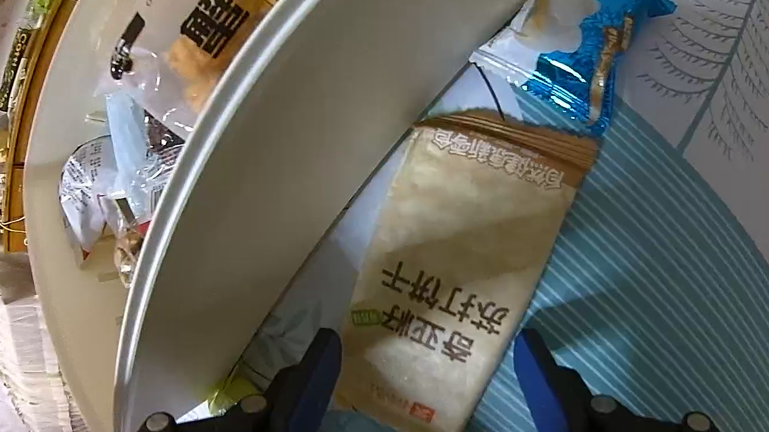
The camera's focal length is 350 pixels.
> Do you know how wide the beige cracker packet seen at (455, 273) is?
6 cm
> please estimate depth for the blue packet seen at (598, 39)
9 cm
> Between the beige cracker packet seen at (455, 273) and the blue packet seen at (598, 39), how far is it?
9 cm
